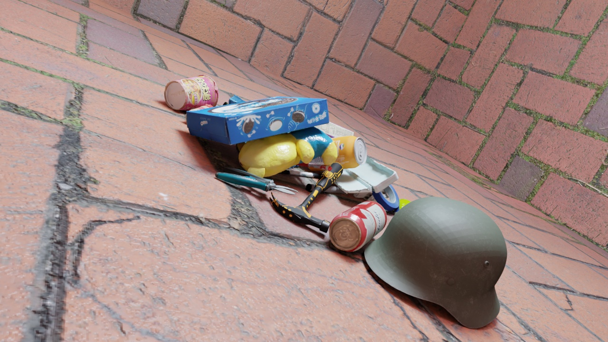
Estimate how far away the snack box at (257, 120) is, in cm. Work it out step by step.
Edge pixels: (188, 131), (328, 108)
True size ≈ 29.6 cm
Size in pixels = √((328 − 188)² + (131 − 108)²) = 142 px
Focal length ≈ 440 px
Distance = focal length × true size ÷ size in pixels = 440 × 29.6 ÷ 142 = 91.7 cm
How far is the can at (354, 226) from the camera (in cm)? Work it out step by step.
Edge pixels: (331, 242), (385, 210)
True size ≈ 11.3 cm
Size in pixels = √((385 − 331)² + (242 − 210)²) = 63 px
Distance = focal length × true size ÷ size in pixels = 440 × 11.3 ÷ 63 = 78.9 cm
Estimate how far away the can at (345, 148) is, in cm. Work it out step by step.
Edge pixels: (308, 163), (366, 159)
True size ≈ 14.5 cm
Size in pixels = √((366 − 308)² + (163 − 159)²) = 58 px
Distance = focal length × true size ÷ size in pixels = 440 × 14.5 ÷ 58 = 110.0 cm
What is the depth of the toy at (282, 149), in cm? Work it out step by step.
Edge pixels: (239, 160), (335, 144)
True size ≈ 20.4 cm
Size in pixels = √((335 − 239)² + (160 − 144)²) = 97 px
Distance = focal length × true size ÷ size in pixels = 440 × 20.4 ÷ 97 = 92.5 cm
